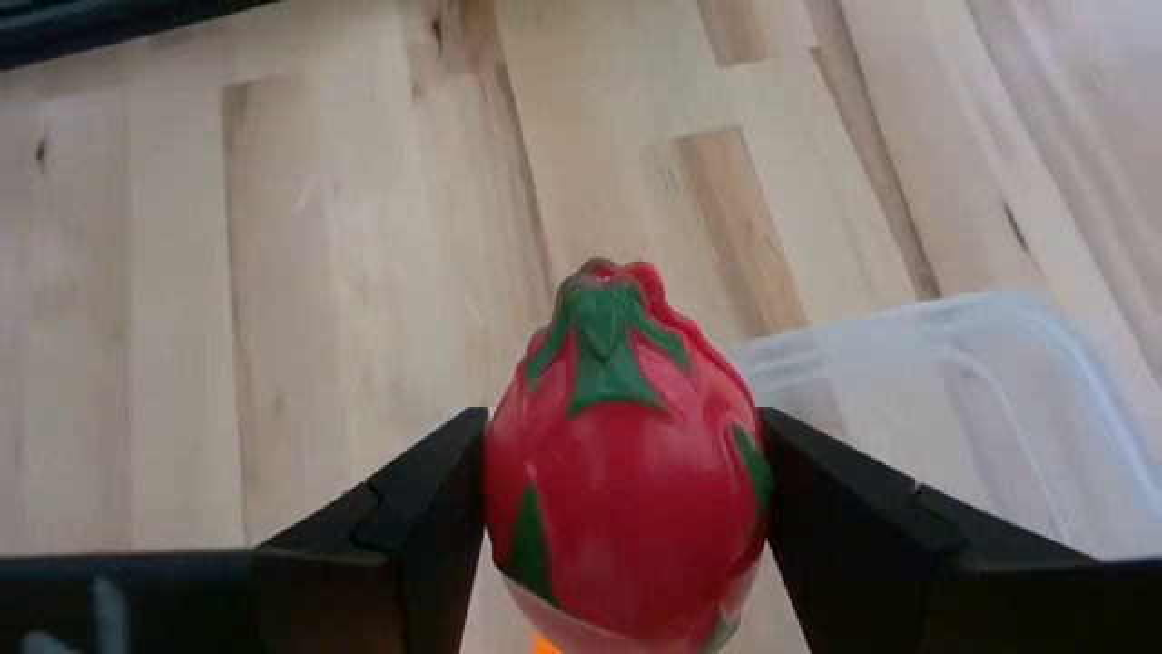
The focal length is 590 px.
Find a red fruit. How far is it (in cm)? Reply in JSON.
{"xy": [621, 460], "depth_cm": 7.6}
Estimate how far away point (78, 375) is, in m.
0.249
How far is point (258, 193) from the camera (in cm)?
26.6
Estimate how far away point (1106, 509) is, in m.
0.204
